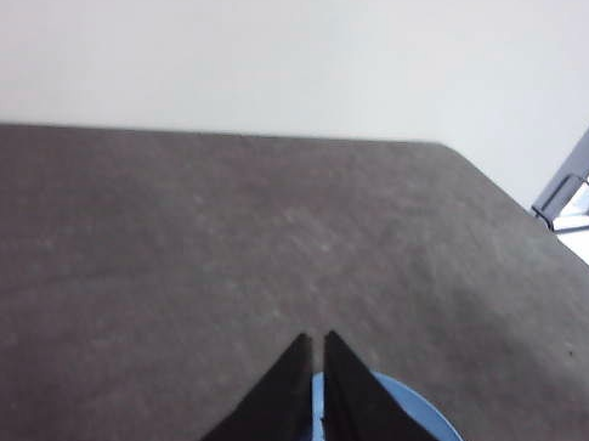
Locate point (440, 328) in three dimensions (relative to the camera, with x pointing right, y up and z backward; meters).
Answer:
(0.184, -0.137, -0.691)

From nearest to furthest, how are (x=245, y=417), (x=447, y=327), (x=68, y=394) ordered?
(x=245, y=417) → (x=68, y=394) → (x=447, y=327)

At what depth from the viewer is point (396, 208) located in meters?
0.899

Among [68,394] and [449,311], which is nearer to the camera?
[68,394]

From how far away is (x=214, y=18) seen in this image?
0.750 meters

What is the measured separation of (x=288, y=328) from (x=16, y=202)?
318 mm

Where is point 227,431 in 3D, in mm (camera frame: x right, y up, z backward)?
(-10, -31, -83)

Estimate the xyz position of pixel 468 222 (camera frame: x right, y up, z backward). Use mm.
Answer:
(304, -4, -953)

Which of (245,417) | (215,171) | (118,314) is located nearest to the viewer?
(245,417)

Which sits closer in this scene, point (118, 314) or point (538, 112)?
point (118, 314)

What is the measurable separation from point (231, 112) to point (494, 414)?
0.569 metres

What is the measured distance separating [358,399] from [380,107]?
995 millimetres

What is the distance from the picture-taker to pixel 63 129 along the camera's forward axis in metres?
0.737

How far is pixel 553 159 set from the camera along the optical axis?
1554 millimetres

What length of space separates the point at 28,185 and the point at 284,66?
0.417 meters

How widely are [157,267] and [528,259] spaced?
0.638 m

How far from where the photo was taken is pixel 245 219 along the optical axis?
72.7cm

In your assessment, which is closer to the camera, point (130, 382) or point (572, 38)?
point (130, 382)

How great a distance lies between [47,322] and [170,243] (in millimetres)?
169

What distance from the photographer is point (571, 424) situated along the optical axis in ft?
2.096

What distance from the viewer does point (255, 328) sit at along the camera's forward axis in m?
0.579

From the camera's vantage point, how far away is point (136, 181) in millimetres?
704

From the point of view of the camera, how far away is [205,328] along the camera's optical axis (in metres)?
0.555
